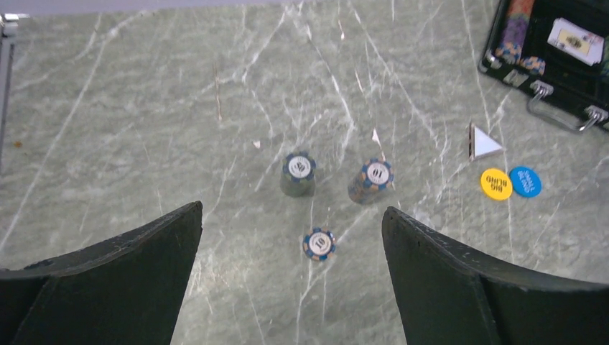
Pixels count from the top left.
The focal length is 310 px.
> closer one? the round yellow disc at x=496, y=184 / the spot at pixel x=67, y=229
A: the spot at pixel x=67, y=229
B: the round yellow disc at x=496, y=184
A: the spot at pixel x=67, y=229
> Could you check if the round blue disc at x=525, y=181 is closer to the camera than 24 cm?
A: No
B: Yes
A: No
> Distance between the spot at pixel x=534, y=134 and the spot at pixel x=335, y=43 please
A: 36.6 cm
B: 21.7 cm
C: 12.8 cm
A: 36.6 cm
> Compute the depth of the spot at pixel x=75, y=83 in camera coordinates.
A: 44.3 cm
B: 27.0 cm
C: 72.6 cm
A: 44.3 cm
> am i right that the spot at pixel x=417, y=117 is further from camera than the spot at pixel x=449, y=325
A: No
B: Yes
B: Yes
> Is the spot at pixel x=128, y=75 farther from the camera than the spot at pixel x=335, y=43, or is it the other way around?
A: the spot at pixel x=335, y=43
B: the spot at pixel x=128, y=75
A: the spot at pixel x=335, y=43
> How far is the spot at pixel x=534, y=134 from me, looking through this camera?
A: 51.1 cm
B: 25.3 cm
A: 51.1 cm
